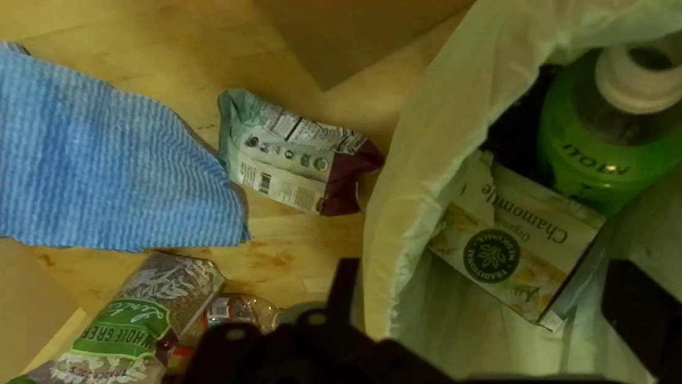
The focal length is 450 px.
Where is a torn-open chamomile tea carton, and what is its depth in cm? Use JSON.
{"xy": [514, 234], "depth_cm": 25.6}
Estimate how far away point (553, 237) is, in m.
0.25
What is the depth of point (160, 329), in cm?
45.0
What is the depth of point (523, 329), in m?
0.33
